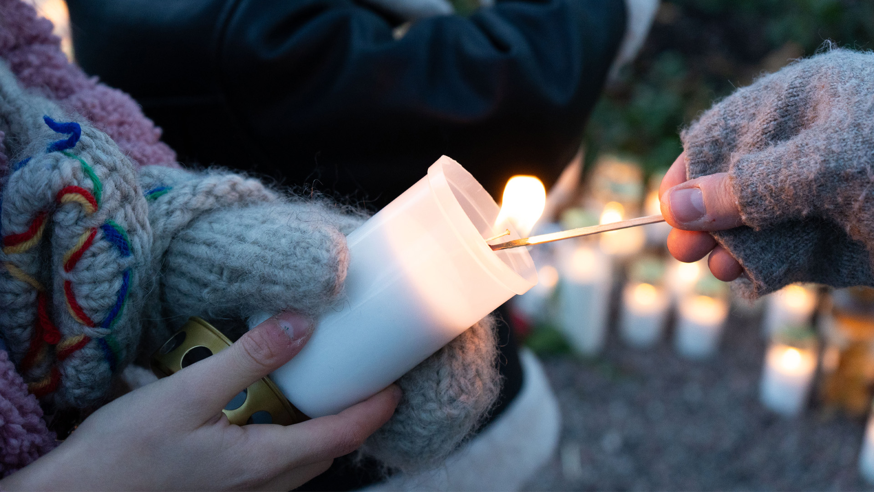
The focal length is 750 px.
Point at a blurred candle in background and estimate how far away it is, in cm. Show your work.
Pixel: (584, 294)
Edge pixels: (581, 240), (586, 355)
Size in the image = √((586 - 581)² + (355 - 240)²) = 115 px
Actual size ≈ 15.6 cm
Distance from the camera = focal length × actual size / size in the image = 750 × 15.6 / 115 = 101.7 cm
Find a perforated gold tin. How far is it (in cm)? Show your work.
Pixel: (244, 402)
Edge pixels: (170, 337), (295, 423)
Size in the image = √((295 - 170)² + (423 - 337)²) = 152 px
Actual size ≈ 6.5 cm
Distance from the camera = focal length × actual size / size in the image = 750 × 6.5 / 152 = 32.1 cm
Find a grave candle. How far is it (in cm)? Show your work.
Pixel: (406, 290)
Edge pixels: (299, 408), (493, 201)
Size in the image = √((493 - 299)² + (408 - 201)²) = 284 px
Actual size ≈ 11.4 cm
Distance from the camera = focal length × actual size / size in the image = 750 × 11.4 / 284 = 30.1 cm
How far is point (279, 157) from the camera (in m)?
0.455
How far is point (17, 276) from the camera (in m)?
0.293
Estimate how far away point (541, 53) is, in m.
0.483
